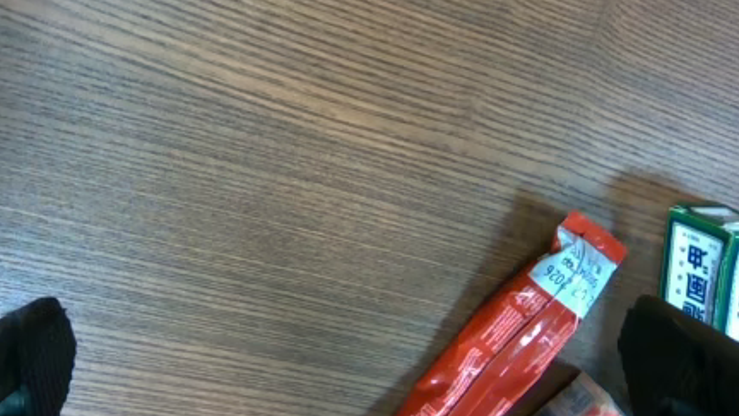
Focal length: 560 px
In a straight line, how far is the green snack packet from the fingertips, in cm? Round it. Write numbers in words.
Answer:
Sixteen centimetres.
